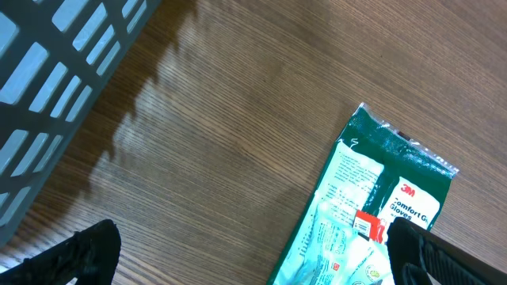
Do we move right or left to line up with the packet at column 386, row 178?
Right, I think.
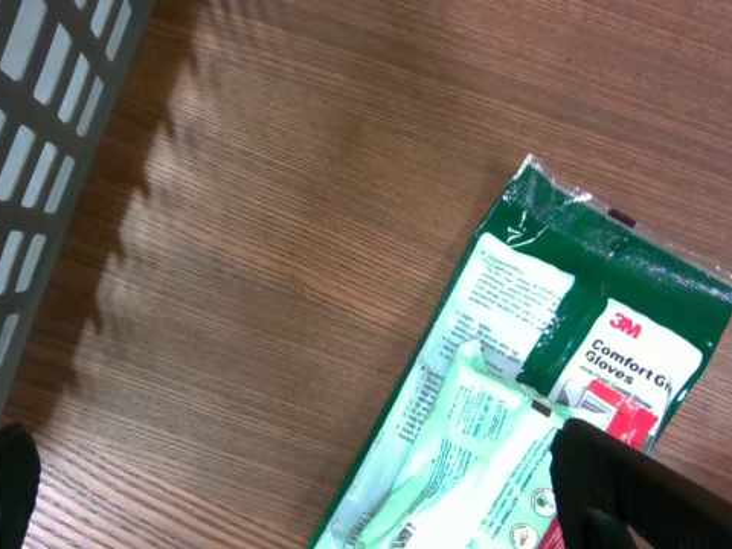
Do we move right or left to line up with the packet at column 590, row 304?
Right, I think.
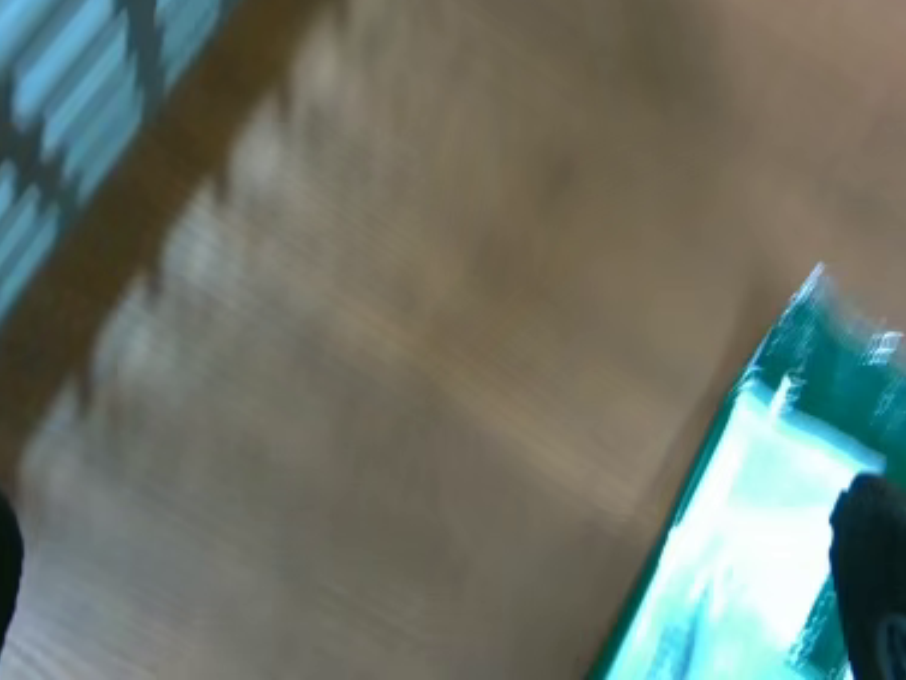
Do we move right or left to line up with the pale green packet at column 844, row 407?
Right, I think.
